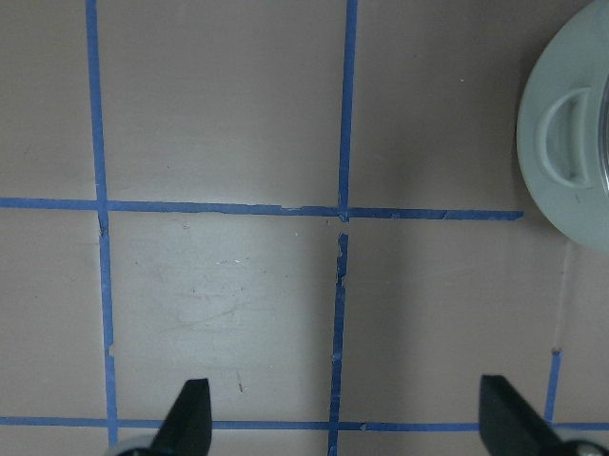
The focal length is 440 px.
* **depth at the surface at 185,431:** 12 centimeters
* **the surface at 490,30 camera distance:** 41 centimeters
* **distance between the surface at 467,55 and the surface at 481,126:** 7 centimeters
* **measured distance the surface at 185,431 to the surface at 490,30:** 43 centimeters
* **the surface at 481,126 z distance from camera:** 43 centimeters
